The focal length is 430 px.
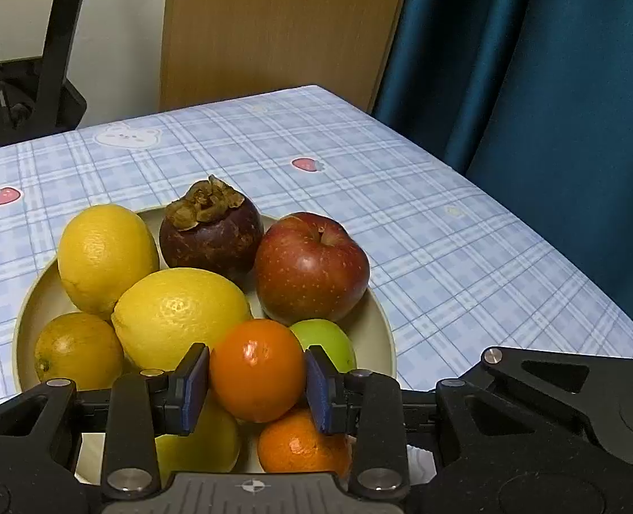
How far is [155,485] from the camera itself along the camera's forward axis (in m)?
0.058

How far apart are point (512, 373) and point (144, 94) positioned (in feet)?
4.027

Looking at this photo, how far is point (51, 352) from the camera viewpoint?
0.154 m

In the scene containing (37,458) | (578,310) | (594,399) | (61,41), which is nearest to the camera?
(37,458)

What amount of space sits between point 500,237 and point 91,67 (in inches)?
44.44

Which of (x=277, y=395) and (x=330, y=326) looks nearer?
(x=277, y=395)

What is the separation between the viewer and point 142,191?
1.029ft

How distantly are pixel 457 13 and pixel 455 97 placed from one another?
120mm

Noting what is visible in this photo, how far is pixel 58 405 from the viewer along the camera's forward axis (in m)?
0.076

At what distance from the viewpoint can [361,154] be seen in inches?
17.30

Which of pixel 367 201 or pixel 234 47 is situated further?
pixel 234 47

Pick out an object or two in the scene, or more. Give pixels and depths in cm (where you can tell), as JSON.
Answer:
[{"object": "mangosteen", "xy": [212, 234], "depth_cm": 21.9}, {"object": "cream bowl", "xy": [379, 325], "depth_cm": 23.4}, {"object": "blue curtain", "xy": [575, 41], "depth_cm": 35.0}, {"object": "red apple", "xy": [311, 268], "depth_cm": 20.7}, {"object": "orange", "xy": [257, 370], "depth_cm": 13.8}, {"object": "green apple", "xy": [328, 339]}]

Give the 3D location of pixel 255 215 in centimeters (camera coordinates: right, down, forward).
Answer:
(-3.4, -2.4, 24.0)

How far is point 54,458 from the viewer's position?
0.062 m

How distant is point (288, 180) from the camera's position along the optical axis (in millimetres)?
369

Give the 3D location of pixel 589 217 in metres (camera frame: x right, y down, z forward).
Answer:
(0.310, -0.043, 0.407)

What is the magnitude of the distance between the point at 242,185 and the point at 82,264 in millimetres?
183

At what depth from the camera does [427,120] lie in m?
0.593
